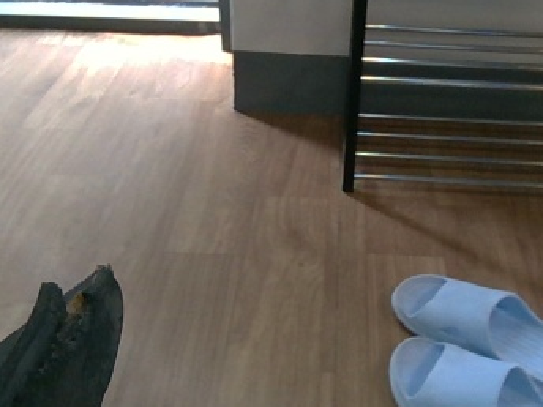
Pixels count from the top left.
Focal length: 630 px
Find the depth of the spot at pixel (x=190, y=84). Roughly 125.1 centimetres.
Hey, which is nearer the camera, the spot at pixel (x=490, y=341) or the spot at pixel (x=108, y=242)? The spot at pixel (x=490, y=341) is in front.
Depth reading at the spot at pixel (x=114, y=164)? 102.7 centimetres.
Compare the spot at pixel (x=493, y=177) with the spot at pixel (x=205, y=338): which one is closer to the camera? The spot at pixel (x=205, y=338) is in front.
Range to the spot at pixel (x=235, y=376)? That's 70.1 centimetres.
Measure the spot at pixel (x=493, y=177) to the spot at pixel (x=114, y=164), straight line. roughly 60.0 centimetres
